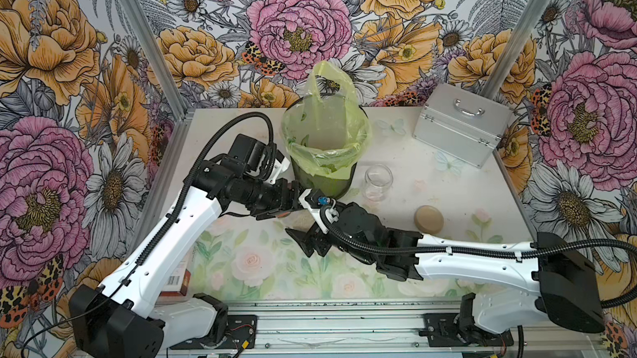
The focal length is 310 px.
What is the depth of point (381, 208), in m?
0.97
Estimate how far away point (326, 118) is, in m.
0.96
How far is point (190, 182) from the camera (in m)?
0.49
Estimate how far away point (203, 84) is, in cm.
118.6
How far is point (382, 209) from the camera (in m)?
0.96
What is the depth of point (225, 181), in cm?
51.8
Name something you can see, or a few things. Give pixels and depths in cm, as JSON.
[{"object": "yellow-green plastic bin bag", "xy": [326, 130], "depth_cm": 98.7}]
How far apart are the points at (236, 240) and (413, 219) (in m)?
0.53
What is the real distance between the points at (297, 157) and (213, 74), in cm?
57.3
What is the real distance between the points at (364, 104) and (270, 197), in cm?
73.8
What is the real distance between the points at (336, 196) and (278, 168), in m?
0.33
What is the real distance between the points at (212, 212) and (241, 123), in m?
0.17
